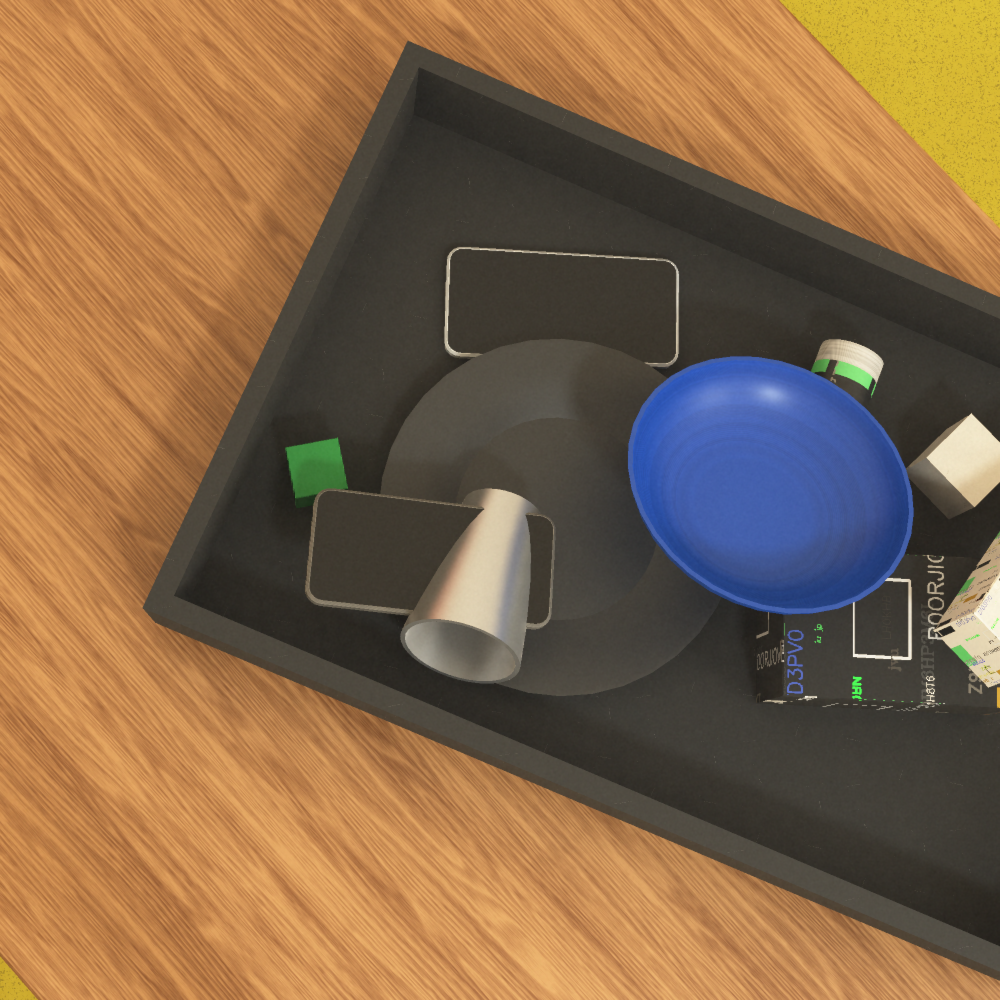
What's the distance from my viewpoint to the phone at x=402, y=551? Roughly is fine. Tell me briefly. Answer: The phone at x=402, y=551 sits about 0.99 meters away.
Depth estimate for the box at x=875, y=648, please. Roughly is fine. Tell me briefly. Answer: About 1.01 meters from the camera.
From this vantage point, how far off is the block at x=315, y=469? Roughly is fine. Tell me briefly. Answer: 1.03 meters from the camera.
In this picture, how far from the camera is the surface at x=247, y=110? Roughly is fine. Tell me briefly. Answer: Approximately 1.11 meters.
